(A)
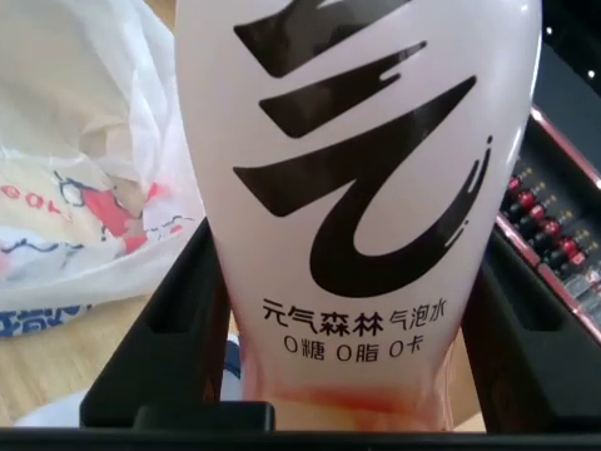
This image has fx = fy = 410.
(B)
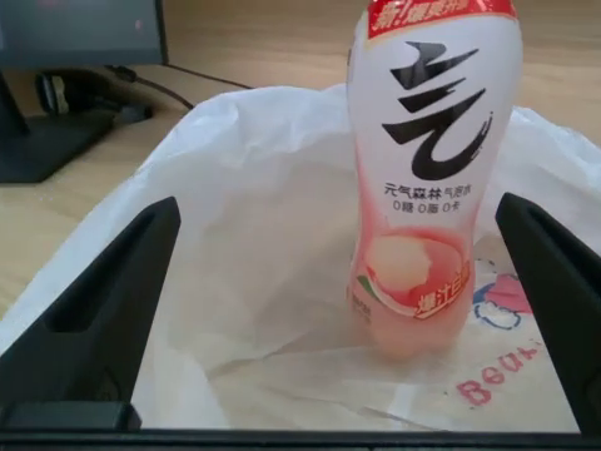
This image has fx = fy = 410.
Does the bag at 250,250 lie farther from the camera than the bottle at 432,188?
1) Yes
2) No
1)
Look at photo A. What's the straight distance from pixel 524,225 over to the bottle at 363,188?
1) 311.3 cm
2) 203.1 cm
2)
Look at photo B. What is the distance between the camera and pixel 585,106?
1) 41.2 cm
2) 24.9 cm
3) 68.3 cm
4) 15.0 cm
1)
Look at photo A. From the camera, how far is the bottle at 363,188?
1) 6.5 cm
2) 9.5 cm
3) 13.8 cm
1)
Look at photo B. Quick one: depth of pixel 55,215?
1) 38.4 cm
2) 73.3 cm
1)
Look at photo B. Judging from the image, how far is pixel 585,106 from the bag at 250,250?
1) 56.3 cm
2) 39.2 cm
2)
